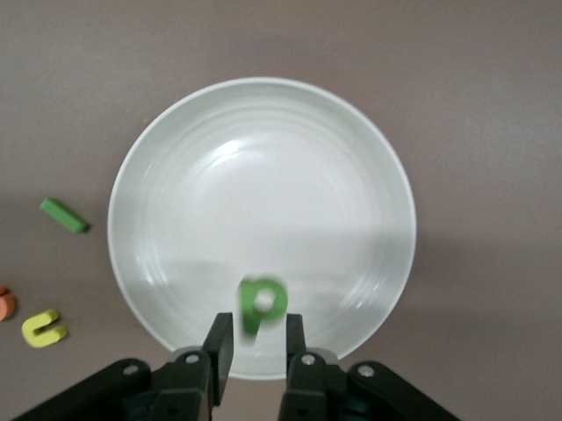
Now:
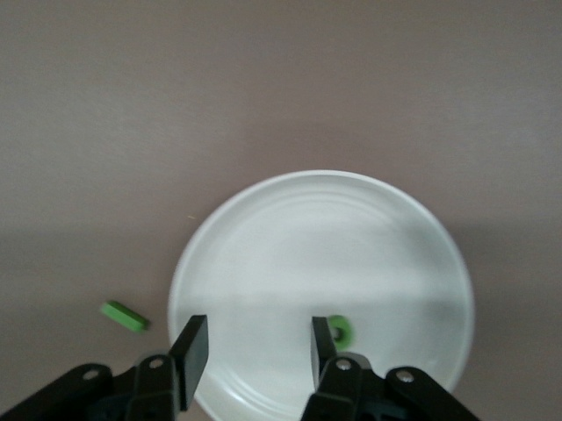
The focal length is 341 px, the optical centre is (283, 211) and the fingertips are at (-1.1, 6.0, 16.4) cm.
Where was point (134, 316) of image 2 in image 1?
[75, 217]
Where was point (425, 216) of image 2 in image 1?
[383, 144]
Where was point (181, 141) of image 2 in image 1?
[141, 36]
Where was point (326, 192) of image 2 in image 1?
[287, 109]
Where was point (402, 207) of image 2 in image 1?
[362, 134]
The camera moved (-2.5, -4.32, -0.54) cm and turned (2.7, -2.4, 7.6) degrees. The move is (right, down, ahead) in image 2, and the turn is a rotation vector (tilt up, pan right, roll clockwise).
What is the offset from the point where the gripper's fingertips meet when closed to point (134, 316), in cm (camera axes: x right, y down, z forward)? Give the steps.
In image 1: (75, 217)
Lens distortion: small
Without the rotation = (75, 217) rotated by (-2.7, 2.4, -7.6) degrees = (97, 259)
Shift in y = 259 - 316 = -57 px
Pixels from centre = 259 - 211 = 48 px
Depth = (focal length * move down - pixels from centre * move ahead) / shift = (341 * (-4.32) - 48 * (-0.54)) / (-57) = (-1473.12 - (-25.92)) / (-57) = -1447.2 / (-57) = 25.4 cm
Right of the camera = (x - centre x) * depth / focal length = (134 - 283) * 25.4 / 341 = -11.1 cm
Down from the camera = (y - centre y) * depth / focal length = (316 - 211) * 25.4 / 341 = 7.8 cm
Offset = (right, down, depth) - fingertips = (-11.1, 7.8, 25.4) - (-1.1, 6.0, 16.4) = (-10.0, 1.8, 9.0) cm
Between the fingers? no
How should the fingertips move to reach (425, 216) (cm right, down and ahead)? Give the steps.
In image 1: (383, 144)
Lens distortion: small
Without the rotation = (383, 144) rotated by (-2.7, 2.4, -7.6) degrees = (389, 146)
Shift in y = 146 - 216 = -70 px
Pixels from centre = 146 - 211 = -65 px
Depth = (focal length * move down - pixels from centre * move ahead) / shift = (341 * (-4.32) - (-65) * (-0.54)) / (-70) = (-1473.12 - 35.1) / (-70) = -1508.22 / (-70) = 21.5 cm
Right of the camera = (x - centre x) * depth / focal length = (425 - 283) * 21.5 / 341 = 9.0 cm
Down from the camera = (y - centre y) * depth / focal length = (216 - 211) * 21.5 / 341 = 0.3 cm
Offset = (right, down, depth) - fingertips = (9.0, 0.3, 21.5) - (-1.1, 6.0, 16.4) = (10.1, -5.7, 5.1) cm
Between the fingers? no
